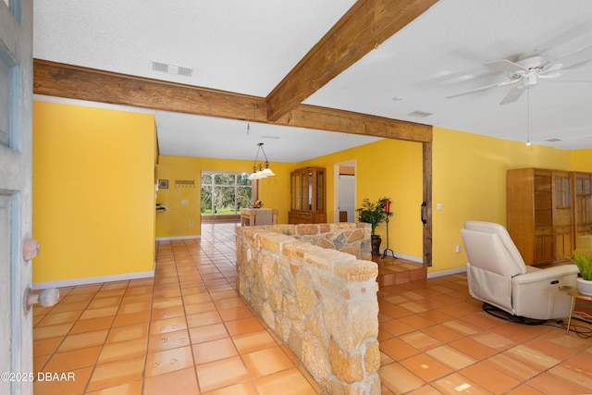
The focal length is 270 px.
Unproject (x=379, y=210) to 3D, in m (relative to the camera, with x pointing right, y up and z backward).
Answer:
(1.60, -0.25, -5.20)

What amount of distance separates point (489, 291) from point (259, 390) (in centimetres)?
261

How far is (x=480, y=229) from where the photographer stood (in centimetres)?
293

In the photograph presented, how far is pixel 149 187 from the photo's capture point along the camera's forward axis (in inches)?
163

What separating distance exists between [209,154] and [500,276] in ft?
23.0

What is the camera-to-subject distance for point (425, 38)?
6.64 feet

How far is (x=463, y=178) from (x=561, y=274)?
240 centimetres

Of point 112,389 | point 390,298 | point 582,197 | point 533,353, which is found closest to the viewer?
point 112,389

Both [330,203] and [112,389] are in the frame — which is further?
[330,203]

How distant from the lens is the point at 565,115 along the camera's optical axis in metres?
3.88

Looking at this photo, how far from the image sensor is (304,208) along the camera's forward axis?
8.13 metres

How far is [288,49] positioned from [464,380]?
2.78 meters

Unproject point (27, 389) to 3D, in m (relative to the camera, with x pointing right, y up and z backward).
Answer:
(-0.90, -0.64, -0.91)

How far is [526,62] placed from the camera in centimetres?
222

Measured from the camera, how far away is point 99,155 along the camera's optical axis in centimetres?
385

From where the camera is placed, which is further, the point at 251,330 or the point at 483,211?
the point at 483,211

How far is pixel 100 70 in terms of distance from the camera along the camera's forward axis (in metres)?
2.57

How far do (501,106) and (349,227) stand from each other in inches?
99.0

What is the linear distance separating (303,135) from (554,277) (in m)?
4.10

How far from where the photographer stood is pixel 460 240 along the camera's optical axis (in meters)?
4.82

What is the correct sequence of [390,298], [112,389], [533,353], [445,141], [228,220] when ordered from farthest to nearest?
[228,220], [445,141], [390,298], [533,353], [112,389]

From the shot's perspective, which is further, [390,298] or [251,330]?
[390,298]

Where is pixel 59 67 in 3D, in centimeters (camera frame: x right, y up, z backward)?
(-213, 118, -246)
